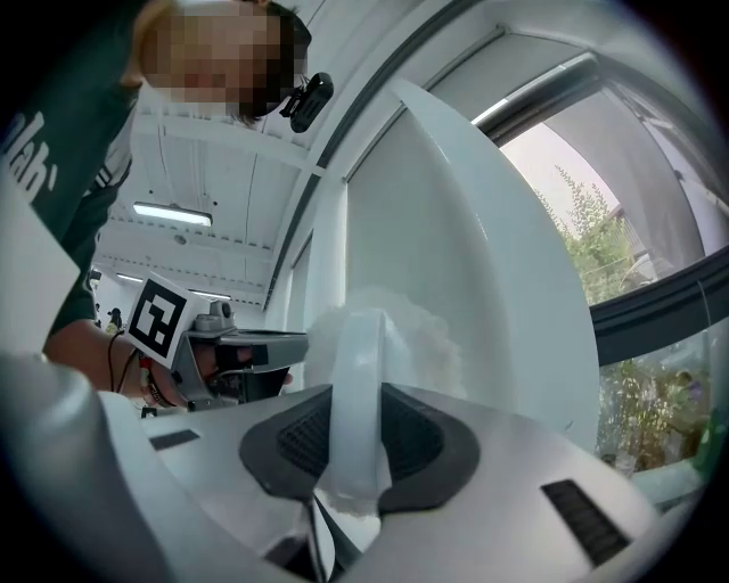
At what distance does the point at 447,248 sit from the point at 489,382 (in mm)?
358

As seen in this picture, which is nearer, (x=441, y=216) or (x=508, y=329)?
(x=508, y=329)

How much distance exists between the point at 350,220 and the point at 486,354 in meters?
1.030

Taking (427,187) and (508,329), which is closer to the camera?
(508,329)

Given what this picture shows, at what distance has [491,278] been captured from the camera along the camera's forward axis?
0.339m

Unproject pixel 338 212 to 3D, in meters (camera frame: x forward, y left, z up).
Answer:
(1.117, 0.181, 0.585)

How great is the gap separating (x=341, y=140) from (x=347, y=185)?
368 mm

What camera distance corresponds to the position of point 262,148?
3.276 feet

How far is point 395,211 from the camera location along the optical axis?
27.06 inches

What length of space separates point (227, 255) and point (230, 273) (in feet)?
2.455

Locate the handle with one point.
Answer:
(355,399)

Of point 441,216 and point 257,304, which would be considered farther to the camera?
point 257,304

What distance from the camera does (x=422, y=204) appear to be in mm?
565

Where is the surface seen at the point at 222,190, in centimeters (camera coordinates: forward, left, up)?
(140.3, 156.7, 117.1)

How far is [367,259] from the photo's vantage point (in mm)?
809

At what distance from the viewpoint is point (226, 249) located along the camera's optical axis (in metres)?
2.123

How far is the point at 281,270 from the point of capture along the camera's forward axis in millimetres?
2678

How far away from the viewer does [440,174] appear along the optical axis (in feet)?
1.644
